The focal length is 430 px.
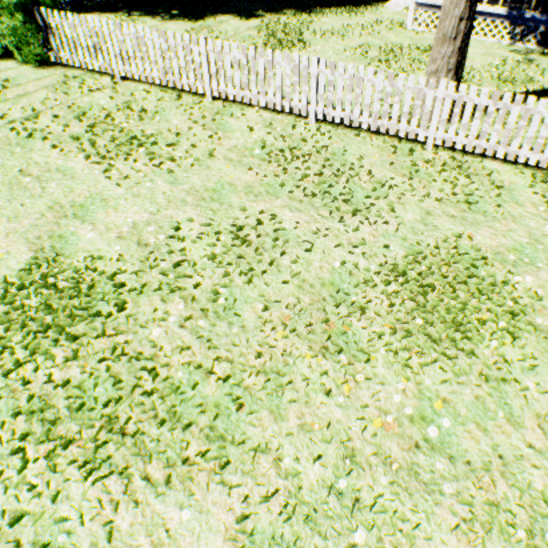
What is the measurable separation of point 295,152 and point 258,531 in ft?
19.9

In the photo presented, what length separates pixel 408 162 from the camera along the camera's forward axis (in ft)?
25.0

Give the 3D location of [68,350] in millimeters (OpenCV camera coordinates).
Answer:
(-2100, 750, 4942)

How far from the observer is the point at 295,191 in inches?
274

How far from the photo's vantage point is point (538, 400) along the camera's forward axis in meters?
4.22

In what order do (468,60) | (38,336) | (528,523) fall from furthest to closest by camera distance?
(468,60) > (38,336) > (528,523)

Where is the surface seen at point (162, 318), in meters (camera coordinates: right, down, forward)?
(-1.22, 0.46, 5.12)

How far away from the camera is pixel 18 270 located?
5.83 meters

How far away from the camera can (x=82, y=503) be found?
3895 millimetres

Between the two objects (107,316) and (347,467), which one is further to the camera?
(107,316)

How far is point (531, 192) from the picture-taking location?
22.4 feet

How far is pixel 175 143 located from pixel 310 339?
5.06 metres

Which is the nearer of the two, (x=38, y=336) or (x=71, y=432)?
(x=71, y=432)

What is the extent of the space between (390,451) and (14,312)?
4.34 metres

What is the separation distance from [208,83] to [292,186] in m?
3.93

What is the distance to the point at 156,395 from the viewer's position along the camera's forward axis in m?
4.52

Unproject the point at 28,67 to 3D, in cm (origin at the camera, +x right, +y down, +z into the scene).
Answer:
(-606, -522, 1103)

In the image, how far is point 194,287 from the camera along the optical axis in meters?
5.46

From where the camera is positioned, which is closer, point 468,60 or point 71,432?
point 71,432

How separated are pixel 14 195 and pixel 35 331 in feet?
9.88

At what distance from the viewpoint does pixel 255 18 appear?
598 inches

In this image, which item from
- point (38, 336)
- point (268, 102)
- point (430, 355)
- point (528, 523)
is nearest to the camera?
point (528, 523)

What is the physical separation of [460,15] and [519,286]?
5.48m
